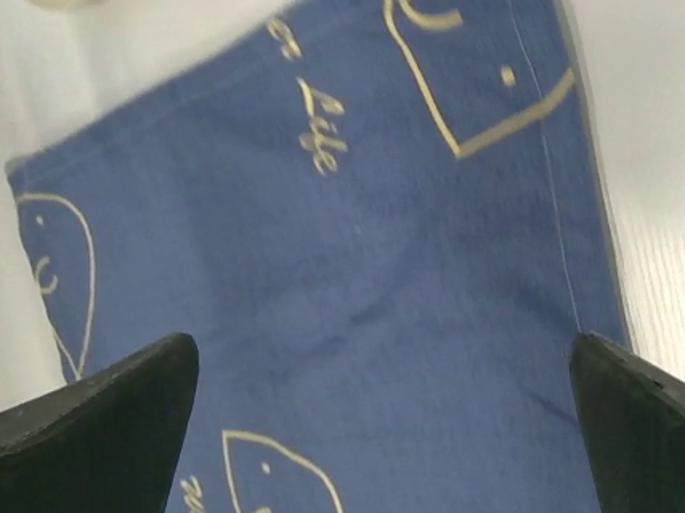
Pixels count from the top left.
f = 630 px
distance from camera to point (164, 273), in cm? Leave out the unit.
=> 50.9
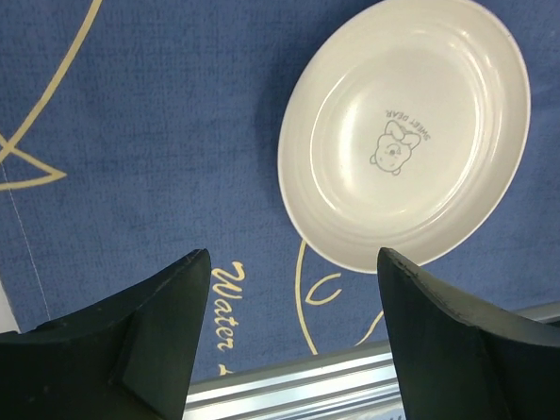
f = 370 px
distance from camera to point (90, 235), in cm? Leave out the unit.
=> 25.0
